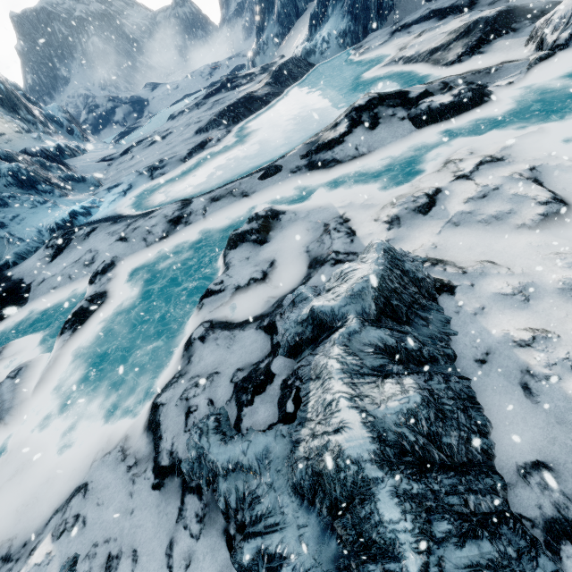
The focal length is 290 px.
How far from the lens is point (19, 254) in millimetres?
12484

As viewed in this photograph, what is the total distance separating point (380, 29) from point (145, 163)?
780 inches

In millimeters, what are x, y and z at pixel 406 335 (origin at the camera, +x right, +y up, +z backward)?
(1313, -542, -3123)

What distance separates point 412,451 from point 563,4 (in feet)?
43.9

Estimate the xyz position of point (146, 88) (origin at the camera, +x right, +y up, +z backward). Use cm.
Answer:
(-2795, 3956, -5716)

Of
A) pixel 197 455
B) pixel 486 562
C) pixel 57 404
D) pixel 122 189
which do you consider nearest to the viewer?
pixel 486 562

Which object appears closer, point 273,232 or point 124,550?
point 124,550

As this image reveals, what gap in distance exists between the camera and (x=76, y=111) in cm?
7456

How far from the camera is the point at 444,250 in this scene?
14.7ft

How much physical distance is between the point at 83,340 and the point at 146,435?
4.03 m

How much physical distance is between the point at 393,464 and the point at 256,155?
42.8ft

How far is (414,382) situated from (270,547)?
1908 millimetres

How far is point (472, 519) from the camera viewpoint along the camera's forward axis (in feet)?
6.75

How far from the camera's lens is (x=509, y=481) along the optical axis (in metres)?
2.44

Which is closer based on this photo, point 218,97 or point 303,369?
point 303,369

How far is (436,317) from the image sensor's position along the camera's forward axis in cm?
351

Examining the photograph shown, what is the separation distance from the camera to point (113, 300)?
7.59m

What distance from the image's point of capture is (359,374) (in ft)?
8.57

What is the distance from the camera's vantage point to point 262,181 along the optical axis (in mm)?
9117

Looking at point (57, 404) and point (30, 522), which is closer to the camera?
point (30, 522)

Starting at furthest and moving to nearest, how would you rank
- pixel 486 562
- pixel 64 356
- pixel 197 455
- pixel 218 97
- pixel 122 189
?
pixel 218 97, pixel 122 189, pixel 64 356, pixel 197 455, pixel 486 562

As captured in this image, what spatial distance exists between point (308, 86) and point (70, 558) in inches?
916

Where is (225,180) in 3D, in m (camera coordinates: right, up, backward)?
(-2.48, 4.35, -11.74)
